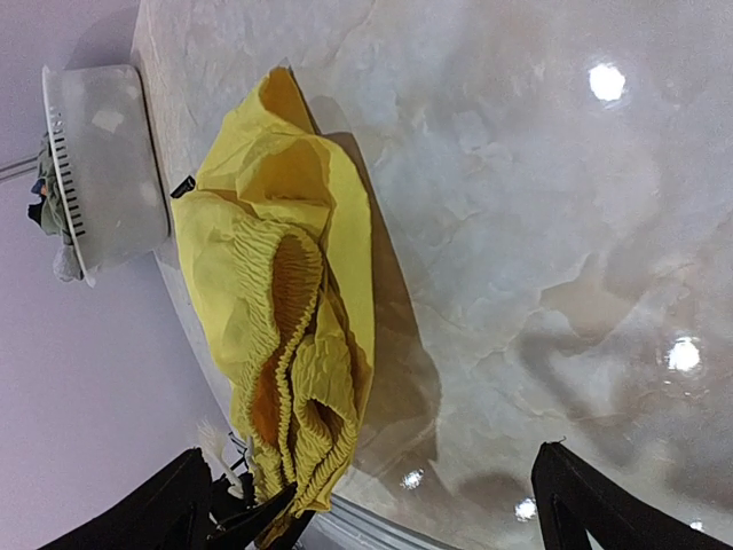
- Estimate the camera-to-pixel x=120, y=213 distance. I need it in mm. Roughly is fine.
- 462 millimeters
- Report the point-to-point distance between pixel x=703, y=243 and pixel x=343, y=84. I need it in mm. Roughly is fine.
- 171 millimeters
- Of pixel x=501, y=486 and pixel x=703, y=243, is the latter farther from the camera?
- No
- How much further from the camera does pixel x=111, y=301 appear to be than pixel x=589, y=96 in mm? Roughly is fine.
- 589 millimeters
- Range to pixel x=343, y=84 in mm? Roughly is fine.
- 181 millimeters
